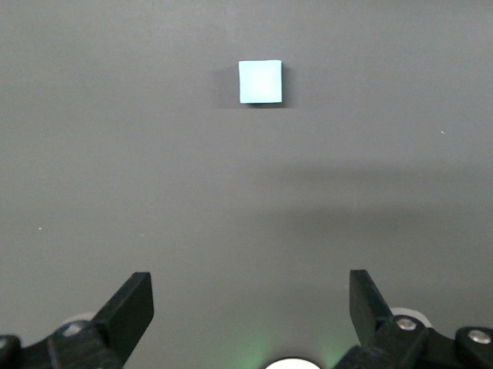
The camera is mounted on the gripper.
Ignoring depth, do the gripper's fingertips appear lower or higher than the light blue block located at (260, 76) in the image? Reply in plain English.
The gripper's fingertips are lower in the image.

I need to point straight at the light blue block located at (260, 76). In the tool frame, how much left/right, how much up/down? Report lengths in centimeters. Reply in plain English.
In gripper coordinates, pointing the fingers straight at the light blue block located at (260, 76) calls for a shift of 1.0 cm left and 16.1 cm up.

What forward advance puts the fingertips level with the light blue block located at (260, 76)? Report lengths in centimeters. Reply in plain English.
The approach depth from the fingertips to the light blue block located at (260, 76) is about 33.5 cm.

